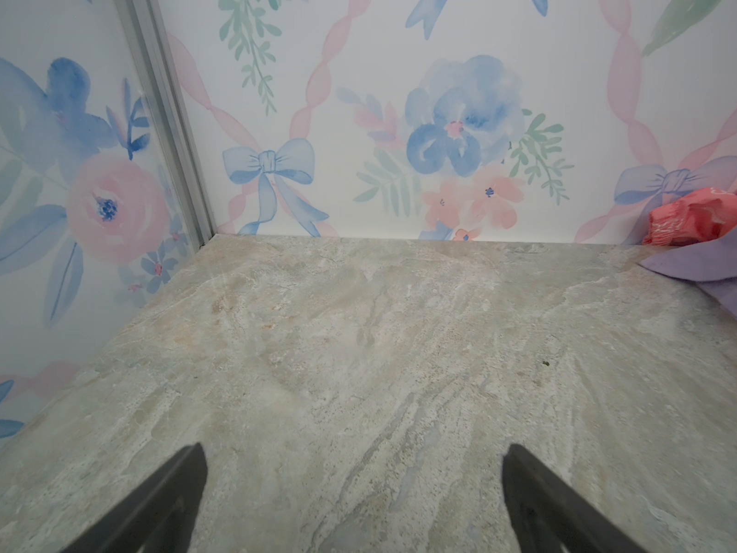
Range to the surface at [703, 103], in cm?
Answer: I'd say 40.3 cm.
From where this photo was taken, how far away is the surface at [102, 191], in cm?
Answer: 34.2 cm from the camera.
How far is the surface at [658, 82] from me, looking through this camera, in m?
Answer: Close to 0.396 m.
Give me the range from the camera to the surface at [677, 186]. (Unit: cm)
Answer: Roughly 45.0 cm from the viewpoint.
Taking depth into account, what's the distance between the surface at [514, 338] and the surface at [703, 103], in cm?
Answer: approx 38.1 cm
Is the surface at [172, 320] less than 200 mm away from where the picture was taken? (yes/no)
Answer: no
